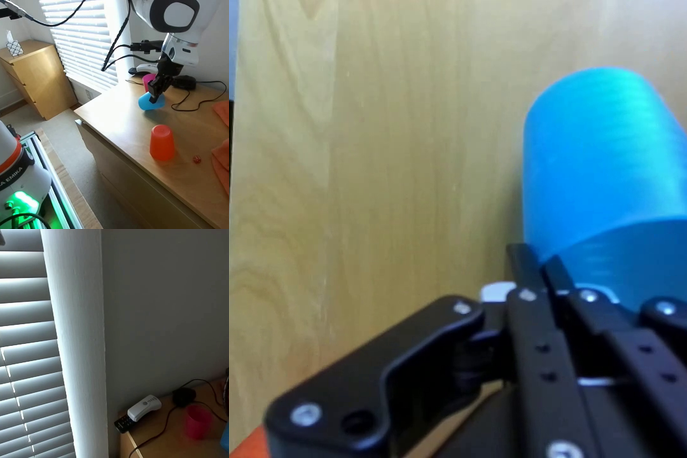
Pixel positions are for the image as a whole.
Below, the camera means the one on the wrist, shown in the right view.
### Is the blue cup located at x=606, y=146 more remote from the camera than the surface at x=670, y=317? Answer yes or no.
Yes.

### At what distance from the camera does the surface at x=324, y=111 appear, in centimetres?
26.2 centimetres.

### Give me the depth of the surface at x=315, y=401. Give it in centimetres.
8.7 centimetres.

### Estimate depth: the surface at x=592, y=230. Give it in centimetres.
14.1 centimetres.

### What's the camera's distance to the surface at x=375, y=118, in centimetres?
25.5 centimetres.

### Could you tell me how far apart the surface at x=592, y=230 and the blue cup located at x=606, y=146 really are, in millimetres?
32 millimetres.

